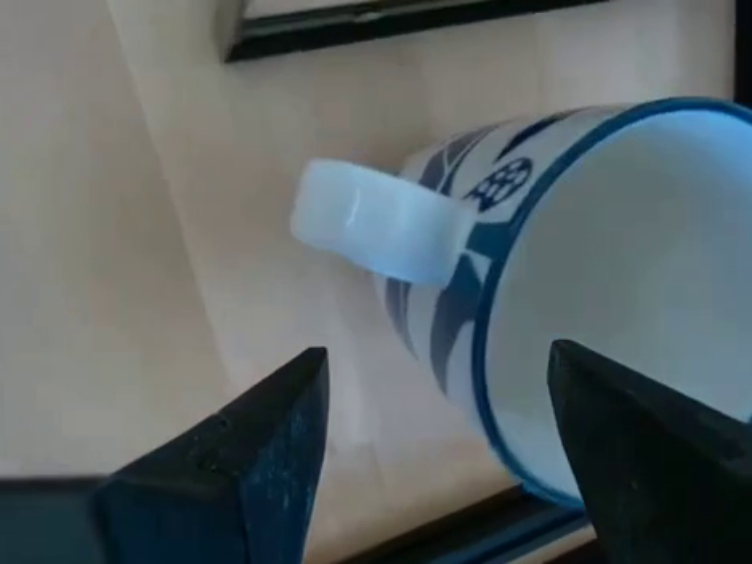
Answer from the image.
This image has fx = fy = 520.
Up/down (gripper camera) from the tool axis to the handle at column 369, row 217:
Up
left or right from the fingertips to the handle at column 369, row 217:
Left
end-effector offset to the mug at column 477, row 229:
0.3 inches right; 1.2 inches up; 0.1 inches forward
